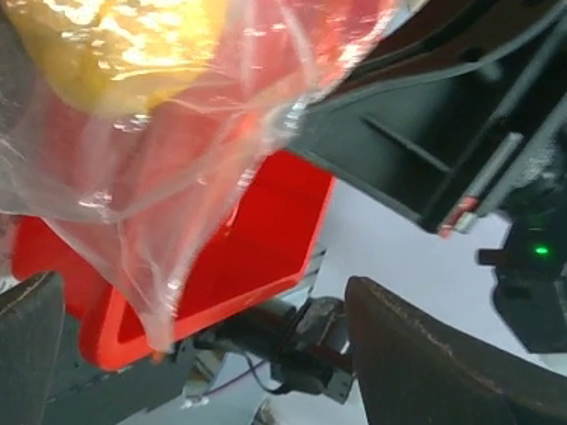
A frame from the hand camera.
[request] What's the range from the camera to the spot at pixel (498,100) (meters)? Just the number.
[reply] 0.233
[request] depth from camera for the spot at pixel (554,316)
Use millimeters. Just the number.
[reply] 326
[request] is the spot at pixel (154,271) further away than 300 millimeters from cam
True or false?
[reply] False
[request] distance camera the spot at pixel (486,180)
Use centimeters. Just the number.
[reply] 24.0
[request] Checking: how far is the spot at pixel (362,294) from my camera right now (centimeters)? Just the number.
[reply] 13.5
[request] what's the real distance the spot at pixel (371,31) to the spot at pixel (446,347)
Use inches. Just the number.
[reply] 4.6
